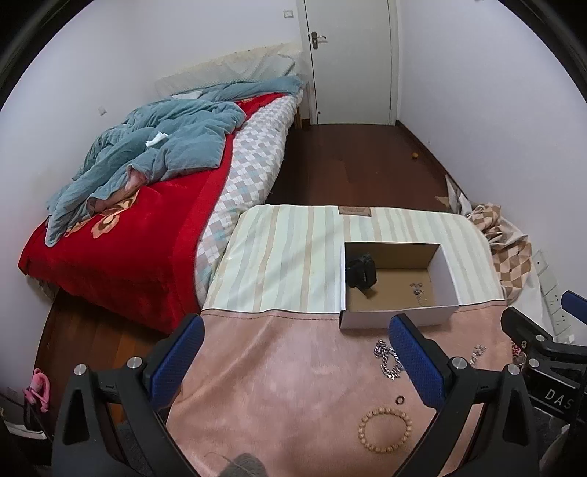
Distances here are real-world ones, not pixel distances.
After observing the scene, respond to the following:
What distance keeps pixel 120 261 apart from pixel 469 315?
0.758 m

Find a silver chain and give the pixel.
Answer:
[386, 358]

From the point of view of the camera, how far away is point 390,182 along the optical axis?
1.337 meters

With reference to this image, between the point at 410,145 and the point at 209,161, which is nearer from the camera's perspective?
the point at 209,161

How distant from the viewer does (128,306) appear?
1.730 ft

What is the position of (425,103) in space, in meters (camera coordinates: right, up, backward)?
(1.052, 1.171, -1.310)

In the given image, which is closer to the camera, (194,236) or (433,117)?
(194,236)

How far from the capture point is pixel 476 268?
14.06 inches

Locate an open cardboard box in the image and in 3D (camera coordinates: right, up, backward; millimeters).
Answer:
(391, 287), at (167, -68, -363)

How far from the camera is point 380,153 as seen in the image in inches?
63.48

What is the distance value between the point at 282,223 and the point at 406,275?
0.280m

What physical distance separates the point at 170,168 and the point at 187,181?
116mm

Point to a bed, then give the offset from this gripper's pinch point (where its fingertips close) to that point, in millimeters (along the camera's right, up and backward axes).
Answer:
[121, 228], offset (-475, 91, -349)

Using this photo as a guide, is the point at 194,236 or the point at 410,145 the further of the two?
the point at 410,145

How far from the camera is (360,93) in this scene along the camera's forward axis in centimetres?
181.8

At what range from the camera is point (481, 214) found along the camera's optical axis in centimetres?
65.1

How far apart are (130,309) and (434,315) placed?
762 mm

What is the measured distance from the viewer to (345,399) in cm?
25.7

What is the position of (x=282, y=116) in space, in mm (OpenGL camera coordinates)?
(-69, 717, -1070)

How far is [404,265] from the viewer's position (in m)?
0.376

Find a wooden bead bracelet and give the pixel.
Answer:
[385, 429]
